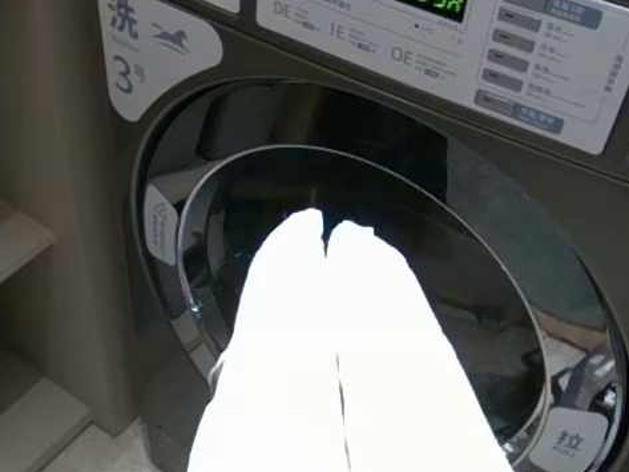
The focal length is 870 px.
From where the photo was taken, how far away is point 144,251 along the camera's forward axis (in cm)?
99.4

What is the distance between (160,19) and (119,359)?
25.42 inches

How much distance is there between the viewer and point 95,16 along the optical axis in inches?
32.75

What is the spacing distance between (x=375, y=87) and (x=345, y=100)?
0.037 metres

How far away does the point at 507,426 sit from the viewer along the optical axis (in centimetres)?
82.5

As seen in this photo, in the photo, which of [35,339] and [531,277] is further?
[35,339]

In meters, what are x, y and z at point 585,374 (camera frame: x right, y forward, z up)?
(0.224, 0.738, -0.116)

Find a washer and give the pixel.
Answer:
(458, 259)

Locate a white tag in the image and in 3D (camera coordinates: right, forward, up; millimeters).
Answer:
(153, 45), at (-145, 783, 168)

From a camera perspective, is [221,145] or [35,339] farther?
[35,339]

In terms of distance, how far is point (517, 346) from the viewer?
0.768 metres

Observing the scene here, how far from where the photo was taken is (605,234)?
0.642 m

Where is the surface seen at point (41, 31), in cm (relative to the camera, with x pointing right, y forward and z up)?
(-27.4, 87.1, 20.4)

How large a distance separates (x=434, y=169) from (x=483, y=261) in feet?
0.310

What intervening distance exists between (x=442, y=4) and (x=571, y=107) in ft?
0.356

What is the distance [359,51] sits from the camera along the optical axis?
65.6 centimetres

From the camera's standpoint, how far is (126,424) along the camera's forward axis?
1384 mm

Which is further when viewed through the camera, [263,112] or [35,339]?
[35,339]

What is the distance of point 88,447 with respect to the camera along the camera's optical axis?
53.93 inches
